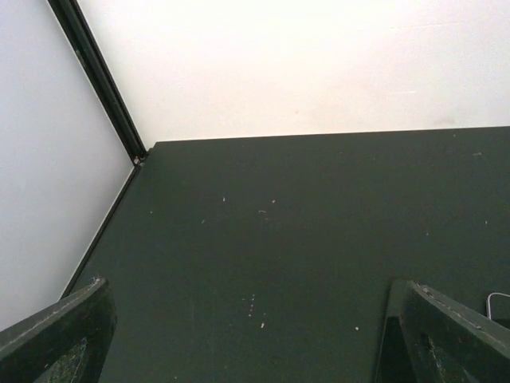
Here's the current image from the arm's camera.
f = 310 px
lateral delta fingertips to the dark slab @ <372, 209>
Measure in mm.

right: 173 mm

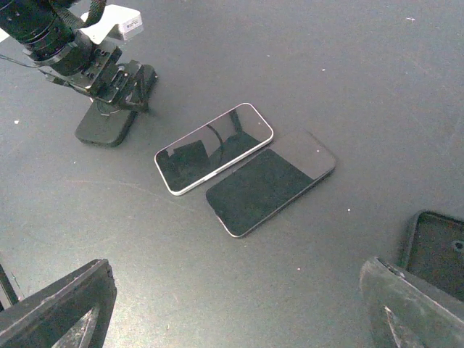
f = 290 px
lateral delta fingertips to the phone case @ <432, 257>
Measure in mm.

right: 188 mm

